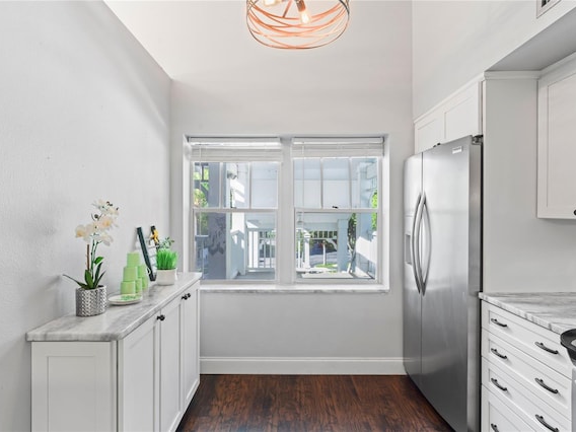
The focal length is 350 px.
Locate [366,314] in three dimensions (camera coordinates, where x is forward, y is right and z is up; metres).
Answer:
(3.18, 0.71, -0.90)

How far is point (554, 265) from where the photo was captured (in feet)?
6.80

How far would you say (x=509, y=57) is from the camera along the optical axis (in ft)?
6.15

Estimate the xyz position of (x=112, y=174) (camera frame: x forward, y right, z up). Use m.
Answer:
(2.09, -1.05, 0.25)

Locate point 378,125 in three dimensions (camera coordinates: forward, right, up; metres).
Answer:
(3.18, 0.83, 0.83)

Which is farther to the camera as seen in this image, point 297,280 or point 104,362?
point 297,280

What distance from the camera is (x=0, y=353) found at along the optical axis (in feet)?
4.14

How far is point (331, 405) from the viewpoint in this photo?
8.69 feet

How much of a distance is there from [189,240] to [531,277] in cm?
274

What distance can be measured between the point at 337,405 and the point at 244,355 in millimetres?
939

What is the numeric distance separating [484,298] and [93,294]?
209 cm

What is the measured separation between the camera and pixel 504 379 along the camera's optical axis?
1.86m

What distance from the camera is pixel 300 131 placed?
126 inches

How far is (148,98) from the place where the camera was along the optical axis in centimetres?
269

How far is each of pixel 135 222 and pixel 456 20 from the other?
2.64m

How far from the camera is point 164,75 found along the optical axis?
3.05 meters

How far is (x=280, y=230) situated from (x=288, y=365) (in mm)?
1230

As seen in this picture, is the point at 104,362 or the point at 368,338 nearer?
the point at 104,362

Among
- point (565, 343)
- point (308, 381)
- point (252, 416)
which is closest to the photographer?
point (565, 343)

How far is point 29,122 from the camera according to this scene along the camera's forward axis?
4.65 feet

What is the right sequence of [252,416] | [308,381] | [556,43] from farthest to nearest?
[308,381]
[252,416]
[556,43]

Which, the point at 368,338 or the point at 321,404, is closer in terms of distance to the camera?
the point at 321,404

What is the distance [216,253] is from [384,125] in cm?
199
